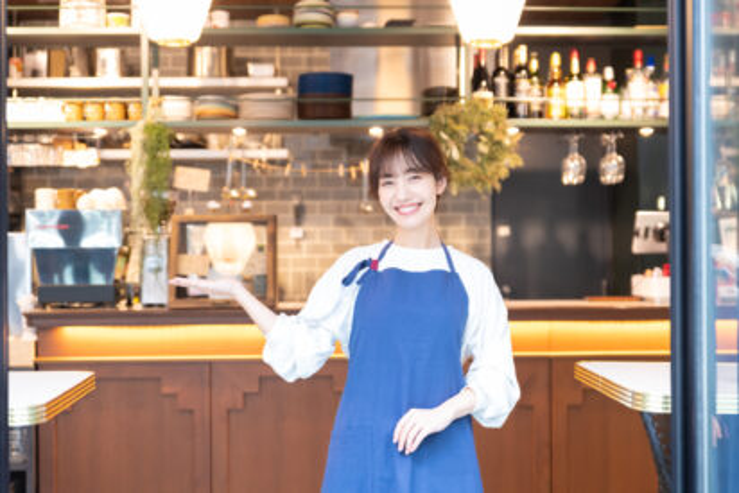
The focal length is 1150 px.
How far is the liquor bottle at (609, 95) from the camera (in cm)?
490.7
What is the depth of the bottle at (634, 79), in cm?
491.2
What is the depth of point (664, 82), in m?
4.882
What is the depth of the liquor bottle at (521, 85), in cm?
489.2
